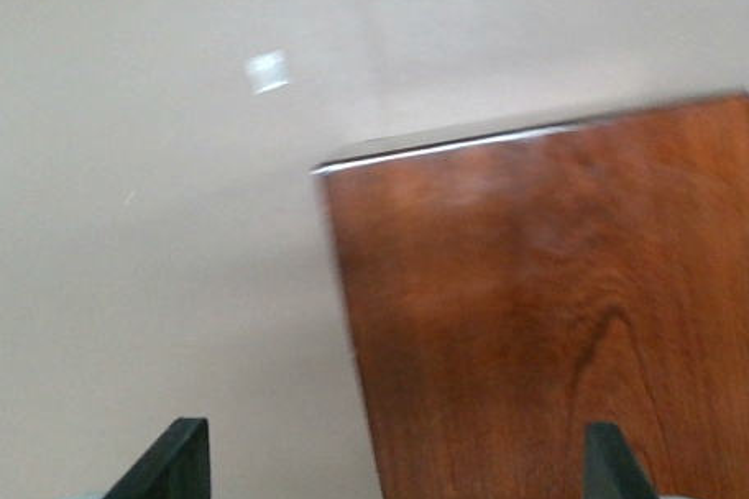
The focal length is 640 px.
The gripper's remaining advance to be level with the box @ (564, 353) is 21.2 cm.
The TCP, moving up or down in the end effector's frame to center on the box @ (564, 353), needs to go 5.1 cm down.
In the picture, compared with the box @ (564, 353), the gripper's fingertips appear lower.
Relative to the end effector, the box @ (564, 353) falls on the right.
